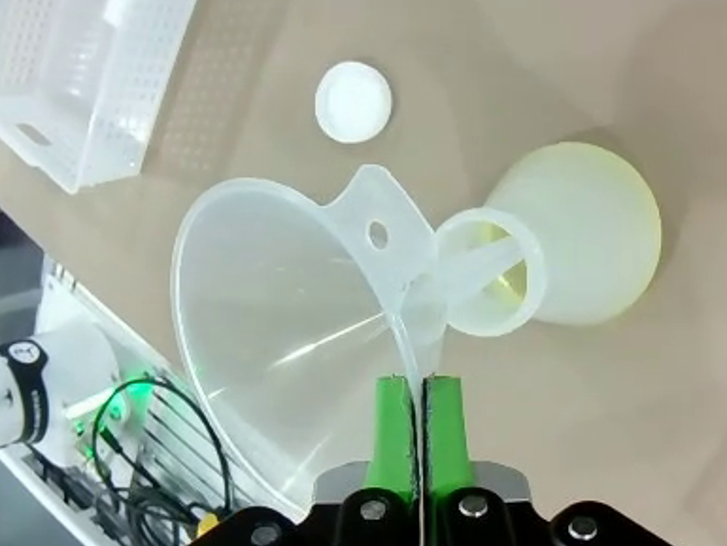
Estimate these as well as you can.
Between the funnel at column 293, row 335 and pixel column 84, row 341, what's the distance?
26.8 inches.
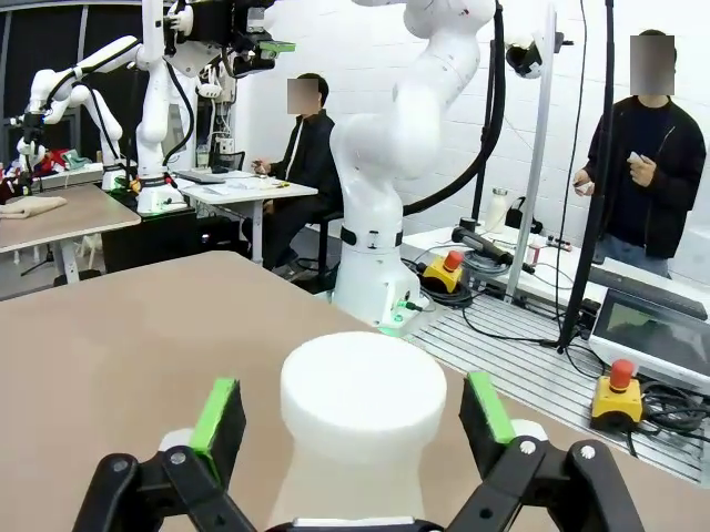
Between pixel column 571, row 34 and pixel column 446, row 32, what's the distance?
76.2 inches.
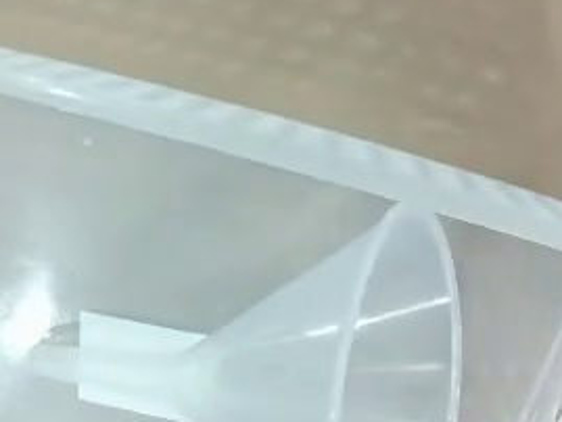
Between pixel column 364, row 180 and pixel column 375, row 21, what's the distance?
3.0 inches.
